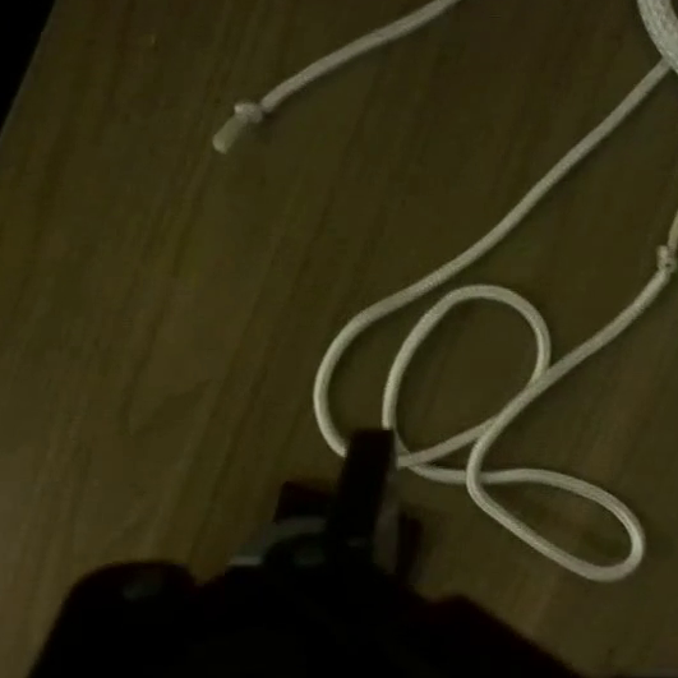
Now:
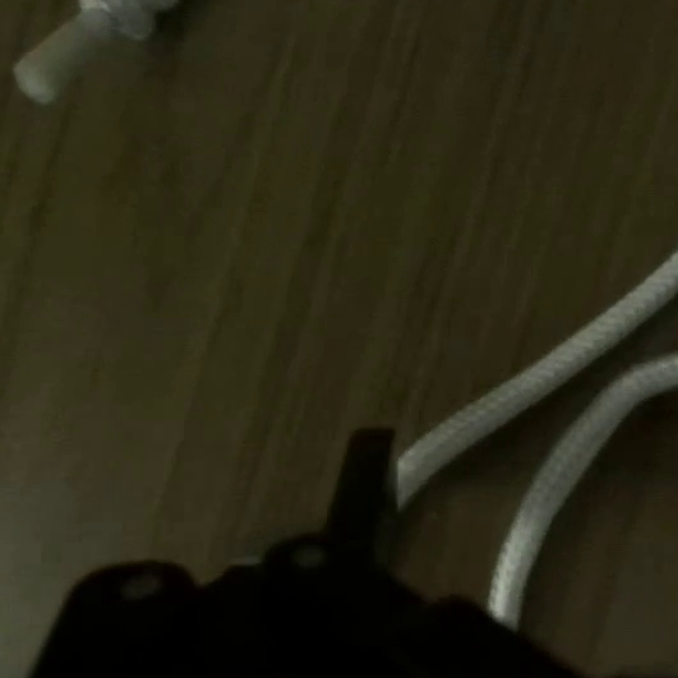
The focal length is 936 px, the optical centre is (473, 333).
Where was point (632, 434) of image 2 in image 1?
[453, 317]
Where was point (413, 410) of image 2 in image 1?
[359, 297]
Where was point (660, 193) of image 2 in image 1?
[474, 214]
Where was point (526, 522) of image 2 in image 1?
[404, 351]
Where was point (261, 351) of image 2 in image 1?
[294, 265]
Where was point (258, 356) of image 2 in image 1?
[293, 267]
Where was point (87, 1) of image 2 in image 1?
[238, 108]
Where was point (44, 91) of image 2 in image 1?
[222, 148]
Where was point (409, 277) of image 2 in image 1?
[363, 239]
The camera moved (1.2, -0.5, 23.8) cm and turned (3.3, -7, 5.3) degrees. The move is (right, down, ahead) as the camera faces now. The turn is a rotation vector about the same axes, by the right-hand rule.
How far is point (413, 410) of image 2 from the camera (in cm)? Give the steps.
Same point in image 1: (359, 297)
Lens distortion: small
Without the rotation = (359, 297) rotated by (-3.3, 7, -5.3) degrees = (473, 356)
Disparity in x = 473 - 413 = 60 px
Pixels from centre = 473 - 473 = 0 px
Depth = (focal length × move right - pixels from centre × move ahead) / disparity = (936 × 1.2 - 0 × 23.8) / 60 = (1123.2 - 0) / 60 = 1123.2 / 60 = 18.7 cm
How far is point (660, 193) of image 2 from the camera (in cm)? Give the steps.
Same point in image 1: (474, 214)
Lens distortion: small
Without the rotation = (474, 214) rotated by (-3.3, 7, -5.3) degrees = (580, 263)
Disparity in x = 580 - 660 = -80 px
Pixels from centre = 580 - 473 = 107 px
Depth = (focal length × move right - pixels from centre × move ahead) / disparity = (936 × 1.2 - 107 × 23.8) / (-80) = (1123.2 - 2546.6) / (-80) = -1423.4 / (-80) = 17.8 cm
